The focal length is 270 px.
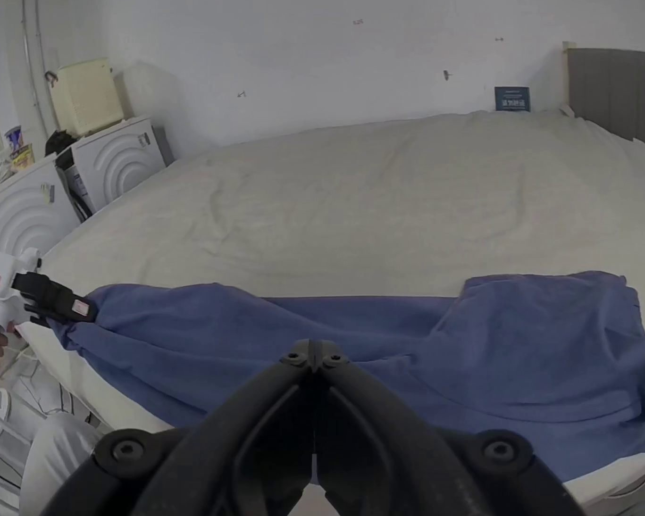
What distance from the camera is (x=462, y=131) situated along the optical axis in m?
0.68

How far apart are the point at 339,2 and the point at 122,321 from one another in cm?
129.4

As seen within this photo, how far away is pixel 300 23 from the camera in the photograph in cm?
86.5

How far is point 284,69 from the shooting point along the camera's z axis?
1.02m

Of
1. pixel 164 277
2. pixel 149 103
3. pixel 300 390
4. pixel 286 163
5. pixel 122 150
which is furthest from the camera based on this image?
pixel 149 103

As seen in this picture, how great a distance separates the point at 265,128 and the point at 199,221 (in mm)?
920

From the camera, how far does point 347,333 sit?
8.39 inches

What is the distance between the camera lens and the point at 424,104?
97.6 centimetres

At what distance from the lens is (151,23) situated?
0.92 m

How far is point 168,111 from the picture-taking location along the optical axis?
50.16 inches

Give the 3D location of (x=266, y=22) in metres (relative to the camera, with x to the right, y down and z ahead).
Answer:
(-0.249, -1.061, 0.883)

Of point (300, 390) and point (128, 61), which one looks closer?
point (300, 390)

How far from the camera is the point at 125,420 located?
0.19 m

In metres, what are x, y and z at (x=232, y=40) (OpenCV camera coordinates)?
(-0.438, -1.043, 0.961)

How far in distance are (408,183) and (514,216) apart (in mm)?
199

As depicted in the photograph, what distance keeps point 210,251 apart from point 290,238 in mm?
136

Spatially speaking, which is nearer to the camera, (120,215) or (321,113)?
(120,215)

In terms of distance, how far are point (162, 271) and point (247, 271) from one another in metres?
0.17

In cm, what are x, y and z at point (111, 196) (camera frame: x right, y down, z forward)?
(-104.2, -27.0, 103.1)

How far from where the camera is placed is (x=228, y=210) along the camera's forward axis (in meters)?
0.52

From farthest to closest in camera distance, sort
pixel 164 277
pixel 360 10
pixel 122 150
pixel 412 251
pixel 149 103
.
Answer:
pixel 149 103 → pixel 122 150 → pixel 360 10 → pixel 164 277 → pixel 412 251

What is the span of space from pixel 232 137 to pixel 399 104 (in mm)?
882

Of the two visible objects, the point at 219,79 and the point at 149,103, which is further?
the point at 149,103
